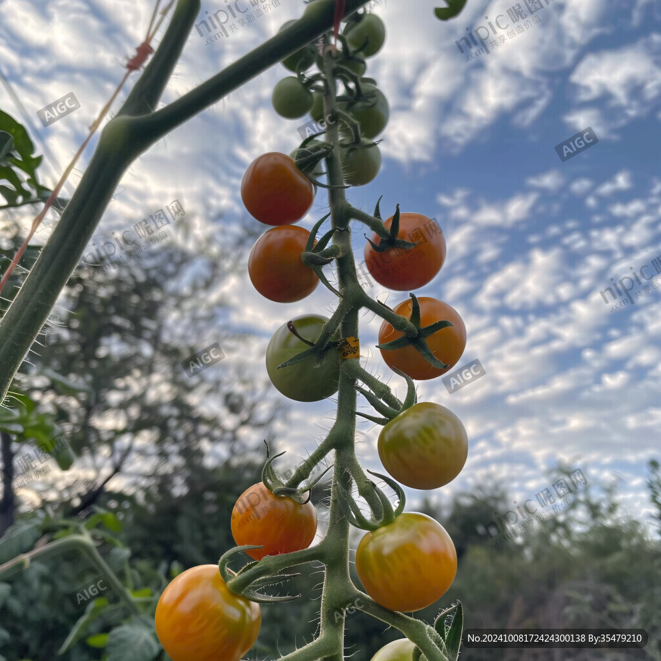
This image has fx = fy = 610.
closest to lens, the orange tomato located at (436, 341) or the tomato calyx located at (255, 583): The tomato calyx.
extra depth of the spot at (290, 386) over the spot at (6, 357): 4.6 cm.
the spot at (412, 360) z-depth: 18.9 cm.
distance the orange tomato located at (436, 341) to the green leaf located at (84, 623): 38.1 cm.
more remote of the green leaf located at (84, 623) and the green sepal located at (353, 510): The green leaf.
